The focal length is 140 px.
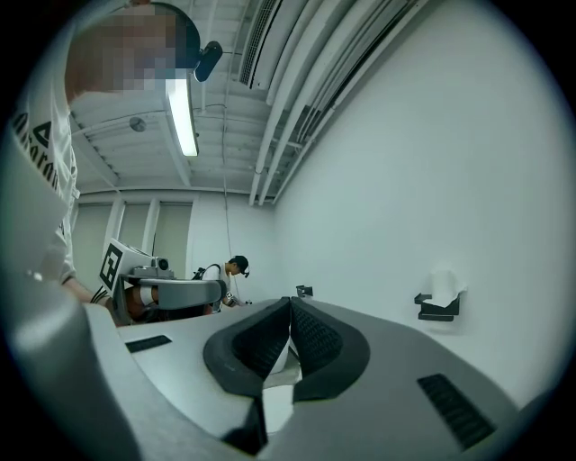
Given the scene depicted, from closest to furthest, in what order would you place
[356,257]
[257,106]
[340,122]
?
1. [356,257]
2. [340,122]
3. [257,106]

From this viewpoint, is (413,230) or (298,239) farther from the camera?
(298,239)

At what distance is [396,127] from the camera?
50.7 cm

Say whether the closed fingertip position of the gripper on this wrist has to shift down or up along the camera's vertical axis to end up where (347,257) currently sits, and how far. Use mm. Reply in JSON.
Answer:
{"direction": "down", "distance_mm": 130}

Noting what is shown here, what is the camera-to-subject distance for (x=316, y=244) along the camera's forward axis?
1245 millimetres

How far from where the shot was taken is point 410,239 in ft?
1.616

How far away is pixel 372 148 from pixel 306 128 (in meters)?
0.789

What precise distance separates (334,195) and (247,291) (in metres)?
1.870

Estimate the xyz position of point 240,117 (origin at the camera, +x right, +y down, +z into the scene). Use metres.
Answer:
(-0.553, -1.277, 1.224)

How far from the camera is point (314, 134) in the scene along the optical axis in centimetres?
112.6

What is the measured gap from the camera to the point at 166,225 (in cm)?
196.7

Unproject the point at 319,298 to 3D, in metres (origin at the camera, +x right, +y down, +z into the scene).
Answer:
(0.269, 0.626, 1.151)

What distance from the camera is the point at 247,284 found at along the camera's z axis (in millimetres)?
2024

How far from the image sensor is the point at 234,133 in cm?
141.9

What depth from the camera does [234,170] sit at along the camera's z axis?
206.3 centimetres

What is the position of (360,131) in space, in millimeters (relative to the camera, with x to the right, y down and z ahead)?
(485, -675, 747)

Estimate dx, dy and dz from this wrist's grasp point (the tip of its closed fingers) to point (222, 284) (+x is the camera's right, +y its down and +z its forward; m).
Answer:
(-0.076, 0.015, 0.045)

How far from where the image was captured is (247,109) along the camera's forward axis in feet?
3.757

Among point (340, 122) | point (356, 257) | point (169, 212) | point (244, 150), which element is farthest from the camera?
point (169, 212)

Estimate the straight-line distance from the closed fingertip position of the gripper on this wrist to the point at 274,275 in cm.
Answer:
224.0

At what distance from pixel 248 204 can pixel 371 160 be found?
226.0 centimetres

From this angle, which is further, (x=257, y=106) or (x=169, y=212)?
(x=169, y=212)

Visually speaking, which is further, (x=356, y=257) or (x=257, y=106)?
(x=257, y=106)

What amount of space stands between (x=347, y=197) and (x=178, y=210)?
2797 millimetres

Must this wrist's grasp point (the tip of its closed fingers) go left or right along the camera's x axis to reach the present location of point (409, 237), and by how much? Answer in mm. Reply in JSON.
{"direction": "right", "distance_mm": 552}

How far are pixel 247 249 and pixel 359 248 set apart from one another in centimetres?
186.7

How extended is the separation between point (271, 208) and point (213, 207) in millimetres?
1104
